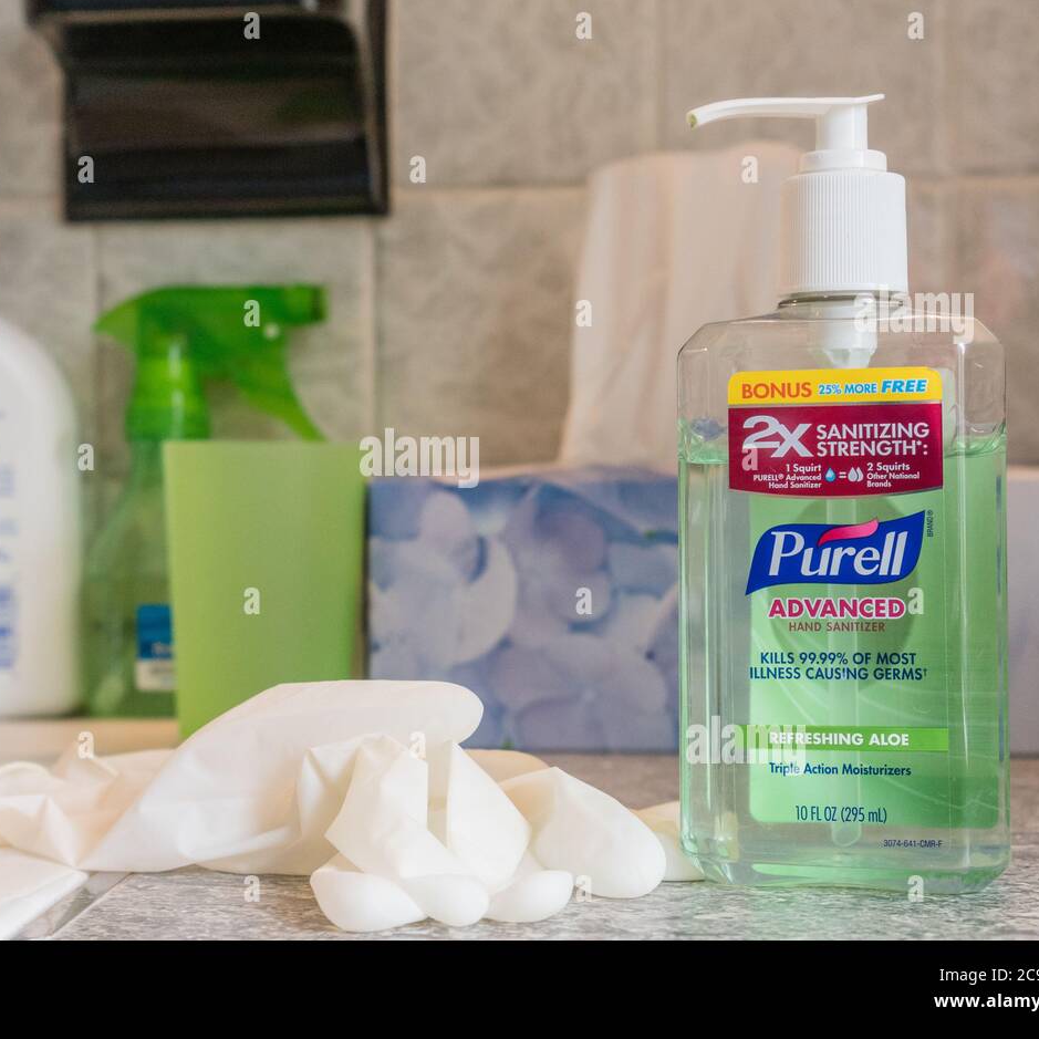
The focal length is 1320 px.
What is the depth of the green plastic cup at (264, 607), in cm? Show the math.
Edge pixels: (187, 441), (187, 736)
True span ≈ 13.9 cm
Span in the image = 736 - 441 = 295 px
Distance = focal length × true span / span in the image = 1320 × 13.9 / 295 = 62.2 cm
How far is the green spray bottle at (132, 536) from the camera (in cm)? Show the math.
Edge pixels: (191, 286), (170, 716)
True span ≈ 24.6 cm
Span in the image = √((191 - 170)² + (716 - 286)²) = 431 px
Distance = focal length × true span / span in the image = 1320 × 24.6 / 431 = 75.3 cm
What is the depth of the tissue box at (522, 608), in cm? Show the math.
Edge pixels: (366, 608), (677, 608)
True span ≈ 14.6 cm
Span in the image = 677 - 366 = 311 px
Distance = focal length × true span / span in the image = 1320 × 14.6 / 311 = 62.0 cm
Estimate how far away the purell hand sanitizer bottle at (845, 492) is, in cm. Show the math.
Edge pixels: (834, 99), (845, 885)
True span ≈ 22.8 cm
Span in the image = √((845 - 834)² + (885 - 99)²) = 786 px
Distance = focal length × true span / span in the image = 1320 × 22.8 / 786 = 38.3 cm
